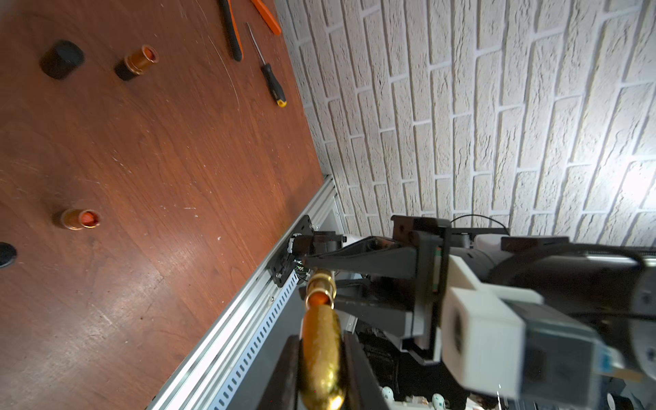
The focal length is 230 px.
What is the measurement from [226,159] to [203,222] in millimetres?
117

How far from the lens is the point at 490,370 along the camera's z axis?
9.8cm

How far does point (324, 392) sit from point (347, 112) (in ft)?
2.234

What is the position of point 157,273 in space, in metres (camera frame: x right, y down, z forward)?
(-0.229, 0.081, 0.319)

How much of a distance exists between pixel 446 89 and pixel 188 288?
0.659m

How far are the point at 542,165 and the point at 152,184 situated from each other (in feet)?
2.604

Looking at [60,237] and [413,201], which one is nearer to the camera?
[60,237]

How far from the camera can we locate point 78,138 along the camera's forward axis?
25.2 cm

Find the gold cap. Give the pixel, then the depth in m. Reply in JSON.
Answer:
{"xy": [322, 355], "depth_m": 0.078}

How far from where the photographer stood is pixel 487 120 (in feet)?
1.789

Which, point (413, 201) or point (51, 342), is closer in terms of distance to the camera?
point (51, 342)

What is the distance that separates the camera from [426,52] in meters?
0.524

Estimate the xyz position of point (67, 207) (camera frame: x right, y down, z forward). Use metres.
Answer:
(-0.272, -0.004, 0.244)

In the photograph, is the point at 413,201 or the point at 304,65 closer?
the point at 304,65

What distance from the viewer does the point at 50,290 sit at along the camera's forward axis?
0.233m

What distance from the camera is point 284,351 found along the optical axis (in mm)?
81

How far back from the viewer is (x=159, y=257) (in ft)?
1.051

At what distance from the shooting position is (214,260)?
15.55 inches
